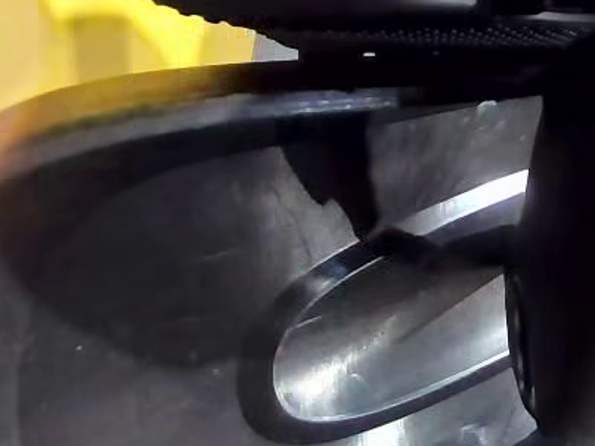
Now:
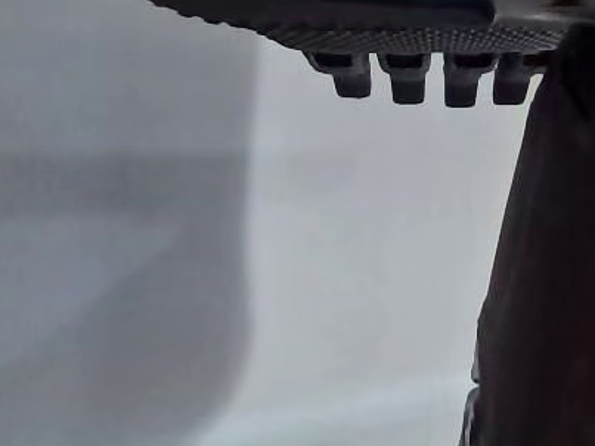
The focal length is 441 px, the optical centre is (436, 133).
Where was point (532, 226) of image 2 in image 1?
on the gripper
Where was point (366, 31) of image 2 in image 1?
on the gripper
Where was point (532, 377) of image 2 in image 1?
on the gripper
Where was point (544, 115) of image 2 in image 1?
on the gripper
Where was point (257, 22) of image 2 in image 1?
on the gripper
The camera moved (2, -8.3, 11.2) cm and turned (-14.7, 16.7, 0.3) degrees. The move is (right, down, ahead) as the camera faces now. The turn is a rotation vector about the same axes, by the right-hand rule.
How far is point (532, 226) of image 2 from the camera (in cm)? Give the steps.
In image 1: it moves with the camera, so can't triangulate
Estimated depth ≈ 6.5 cm
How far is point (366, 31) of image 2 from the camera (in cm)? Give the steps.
In image 1: it moves with the camera, so can't triangulate
Estimated depth ≈ 6.9 cm
